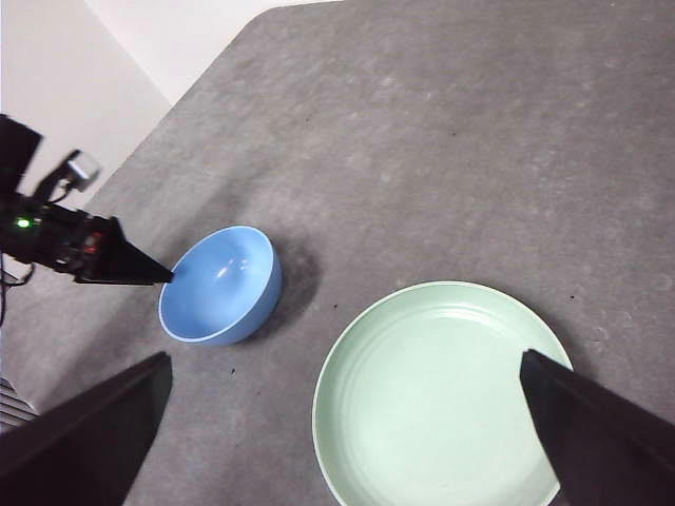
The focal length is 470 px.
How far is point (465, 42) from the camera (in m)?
0.616
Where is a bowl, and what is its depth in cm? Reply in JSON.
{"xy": [222, 295], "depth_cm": 52.1}
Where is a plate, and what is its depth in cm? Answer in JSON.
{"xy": [423, 422], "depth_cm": 36.6}
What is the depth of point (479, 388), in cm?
36.6
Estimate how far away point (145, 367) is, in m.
0.111
